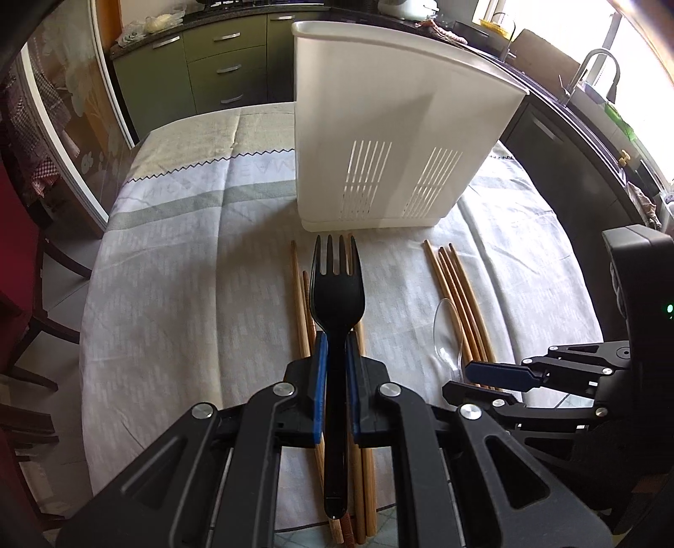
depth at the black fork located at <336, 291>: 126 mm
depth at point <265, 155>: 255 mm
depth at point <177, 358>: 156 mm
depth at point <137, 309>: 166 mm
